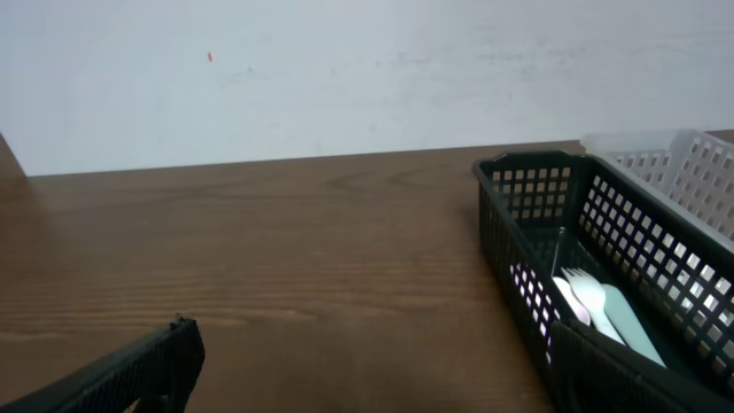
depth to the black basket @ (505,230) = 0.299 m.
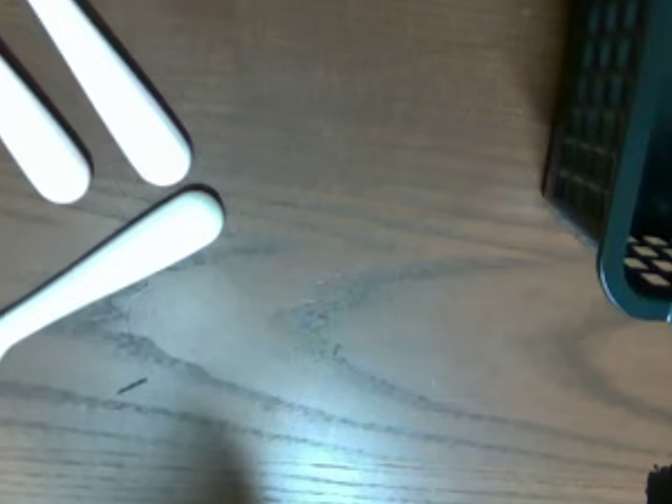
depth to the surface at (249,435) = 0.315 m.
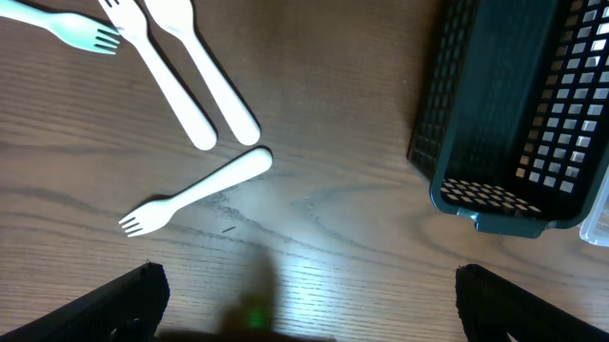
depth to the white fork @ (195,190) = 0.292 m.
